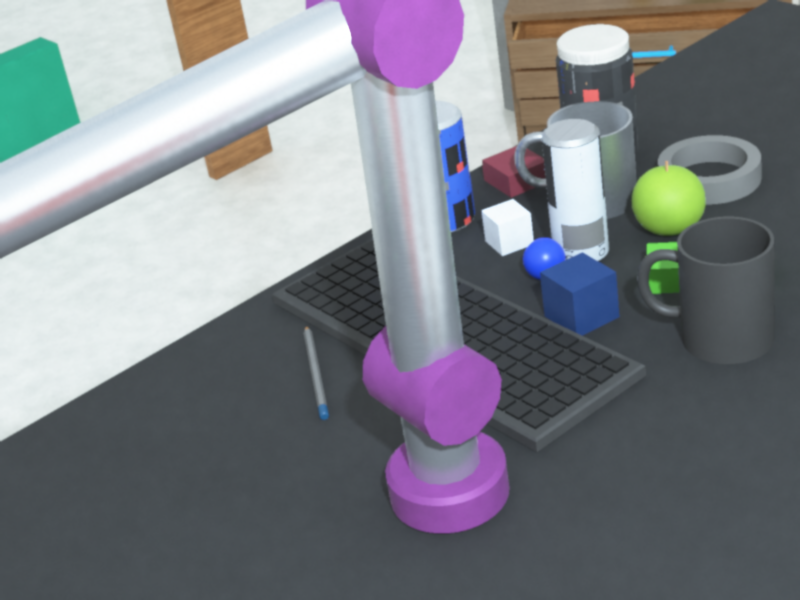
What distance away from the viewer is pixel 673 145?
1.505m

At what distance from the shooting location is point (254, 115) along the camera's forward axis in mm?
904

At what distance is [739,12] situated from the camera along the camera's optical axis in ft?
10.457

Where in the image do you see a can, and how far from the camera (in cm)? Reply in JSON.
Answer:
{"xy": [576, 187], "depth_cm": 132.8}

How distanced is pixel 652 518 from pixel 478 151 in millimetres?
2614

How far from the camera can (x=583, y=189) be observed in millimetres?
1330

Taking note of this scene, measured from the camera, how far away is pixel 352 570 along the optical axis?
107.3cm

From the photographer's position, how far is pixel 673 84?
5.515ft

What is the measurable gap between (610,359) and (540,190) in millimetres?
341

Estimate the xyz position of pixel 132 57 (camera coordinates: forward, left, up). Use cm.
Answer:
(450.7, 83.2, 75.4)

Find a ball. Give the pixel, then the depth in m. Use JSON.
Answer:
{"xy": [542, 256], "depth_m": 1.343}

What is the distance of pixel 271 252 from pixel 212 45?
22.75 inches

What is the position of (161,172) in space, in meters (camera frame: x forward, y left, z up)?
(0.911, 0.150, 0.080)

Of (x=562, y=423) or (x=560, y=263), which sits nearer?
(x=562, y=423)

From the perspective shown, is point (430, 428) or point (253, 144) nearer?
point (430, 428)

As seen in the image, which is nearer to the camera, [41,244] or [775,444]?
[775,444]

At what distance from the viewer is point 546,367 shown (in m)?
1.222

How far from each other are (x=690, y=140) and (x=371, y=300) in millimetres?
401

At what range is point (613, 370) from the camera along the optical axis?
3.955ft
